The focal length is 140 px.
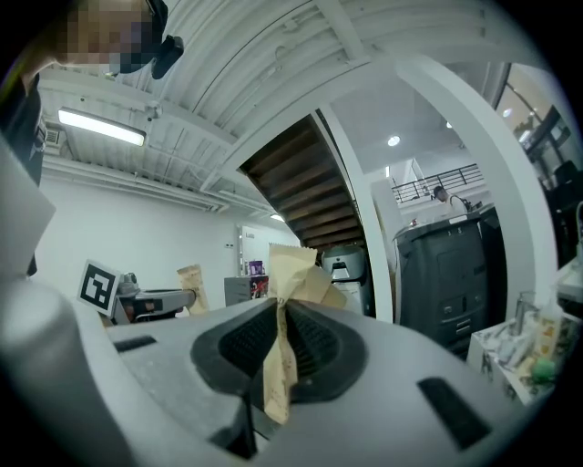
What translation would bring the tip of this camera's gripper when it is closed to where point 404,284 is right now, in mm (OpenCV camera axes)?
(796, 291, 611)

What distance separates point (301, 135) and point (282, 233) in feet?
10.234

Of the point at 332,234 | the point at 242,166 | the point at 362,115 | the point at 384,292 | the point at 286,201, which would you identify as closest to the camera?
the point at 384,292

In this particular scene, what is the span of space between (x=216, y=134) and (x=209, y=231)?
6.453ft

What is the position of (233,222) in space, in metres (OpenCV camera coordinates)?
(-1.263, -0.250, 3.172)

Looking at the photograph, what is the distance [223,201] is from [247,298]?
6.876 feet

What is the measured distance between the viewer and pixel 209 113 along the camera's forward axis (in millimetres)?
1166

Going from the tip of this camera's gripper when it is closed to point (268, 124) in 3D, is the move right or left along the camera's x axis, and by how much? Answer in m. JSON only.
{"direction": "left", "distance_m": 0.185}

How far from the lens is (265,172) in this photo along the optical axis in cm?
204.7

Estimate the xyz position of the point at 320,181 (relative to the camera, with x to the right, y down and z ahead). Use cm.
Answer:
(49.8, -75.9, 192.5)

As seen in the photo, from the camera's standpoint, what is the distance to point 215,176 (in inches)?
74.60

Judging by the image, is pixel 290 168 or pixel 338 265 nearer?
pixel 338 265

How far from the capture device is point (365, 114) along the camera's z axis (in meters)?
2.927

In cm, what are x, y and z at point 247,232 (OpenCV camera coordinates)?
(-96.7, -0.9, 333.1)

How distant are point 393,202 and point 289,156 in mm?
1559

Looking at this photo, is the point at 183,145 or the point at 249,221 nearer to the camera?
the point at 183,145

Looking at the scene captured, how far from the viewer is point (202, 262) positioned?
2477mm

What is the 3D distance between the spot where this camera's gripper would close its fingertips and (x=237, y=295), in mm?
1424

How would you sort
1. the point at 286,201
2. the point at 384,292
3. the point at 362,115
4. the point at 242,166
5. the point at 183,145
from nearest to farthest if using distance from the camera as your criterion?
the point at 384,292 → the point at 183,145 → the point at 242,166 → the point at 286,201 → the point at 362,115

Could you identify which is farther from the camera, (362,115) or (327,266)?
(362,115)

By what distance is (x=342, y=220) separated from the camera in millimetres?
2363

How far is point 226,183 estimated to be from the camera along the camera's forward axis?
2398 mm

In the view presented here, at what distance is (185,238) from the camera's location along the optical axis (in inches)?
91.23

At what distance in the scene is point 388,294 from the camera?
617 mm

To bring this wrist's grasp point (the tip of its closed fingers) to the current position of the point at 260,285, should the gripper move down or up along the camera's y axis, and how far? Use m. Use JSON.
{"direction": "down", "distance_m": 0.424}

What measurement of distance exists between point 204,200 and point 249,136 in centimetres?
154.0

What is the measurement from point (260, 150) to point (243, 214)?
1.904 meters
